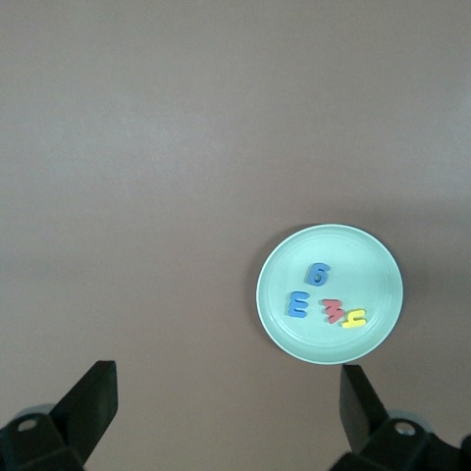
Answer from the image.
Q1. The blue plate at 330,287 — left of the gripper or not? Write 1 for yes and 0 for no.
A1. 0

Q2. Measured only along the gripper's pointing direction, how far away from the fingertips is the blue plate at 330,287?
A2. Approx. 37.5 cm

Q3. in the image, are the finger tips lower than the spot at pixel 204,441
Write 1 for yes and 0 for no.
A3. 0

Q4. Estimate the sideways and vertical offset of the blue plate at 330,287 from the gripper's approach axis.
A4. Right by 11.9 cm / down by 3.8 cm

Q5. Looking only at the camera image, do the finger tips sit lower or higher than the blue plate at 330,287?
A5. Lower

